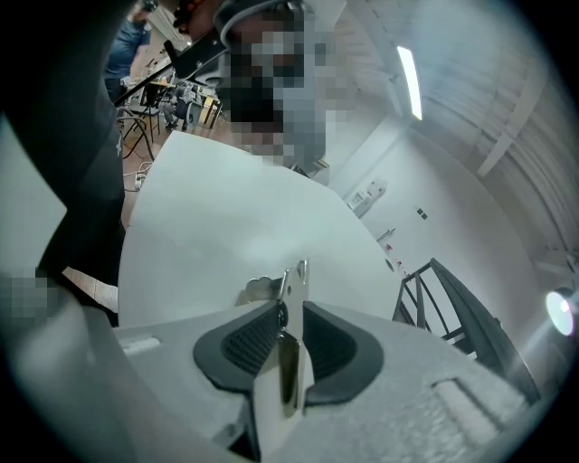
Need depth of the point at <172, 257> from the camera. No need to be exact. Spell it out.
twelve centimetres
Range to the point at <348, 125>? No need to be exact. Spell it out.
three hundred eight centimetres
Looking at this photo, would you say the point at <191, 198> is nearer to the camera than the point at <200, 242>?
no
